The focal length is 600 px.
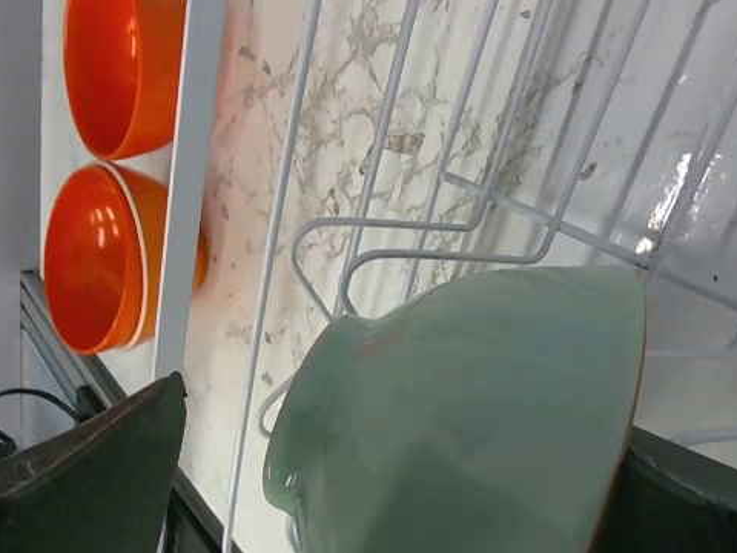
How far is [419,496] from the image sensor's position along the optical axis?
10.1cm

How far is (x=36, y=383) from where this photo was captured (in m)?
0.719

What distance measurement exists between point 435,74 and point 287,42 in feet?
0.329

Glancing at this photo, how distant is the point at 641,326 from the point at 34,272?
76.0 centimetres

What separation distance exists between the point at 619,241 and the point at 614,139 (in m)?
0.033

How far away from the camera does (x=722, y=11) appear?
0.556 ft

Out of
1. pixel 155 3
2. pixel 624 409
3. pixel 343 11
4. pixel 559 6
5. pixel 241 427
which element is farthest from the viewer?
pixel 241 427

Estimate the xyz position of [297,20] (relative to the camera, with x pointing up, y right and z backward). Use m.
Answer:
(0.125, -0.035, -0.300)

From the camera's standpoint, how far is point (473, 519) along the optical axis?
0.314ft

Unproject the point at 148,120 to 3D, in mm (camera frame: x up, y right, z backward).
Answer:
(82, -116, -319)

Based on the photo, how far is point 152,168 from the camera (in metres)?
0.431

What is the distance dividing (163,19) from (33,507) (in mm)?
287

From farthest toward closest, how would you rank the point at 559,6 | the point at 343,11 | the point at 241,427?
1. the point at 241,427
2. the point at 343,11
3. the point at 559,6

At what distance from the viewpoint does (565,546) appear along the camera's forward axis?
0.290 ft

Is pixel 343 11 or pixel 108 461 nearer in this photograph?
pixel 108 461

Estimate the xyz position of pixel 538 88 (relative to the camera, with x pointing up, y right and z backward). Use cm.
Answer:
(6.5, 5.9, -21.1)

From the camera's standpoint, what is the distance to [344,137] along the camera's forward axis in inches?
11.19

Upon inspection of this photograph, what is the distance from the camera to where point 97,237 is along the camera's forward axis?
1.286 ft

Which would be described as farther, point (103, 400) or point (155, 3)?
point (103, 400)

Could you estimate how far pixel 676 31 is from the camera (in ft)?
0.585

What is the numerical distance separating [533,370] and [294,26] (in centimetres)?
25.0

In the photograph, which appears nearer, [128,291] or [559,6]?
[559,6]
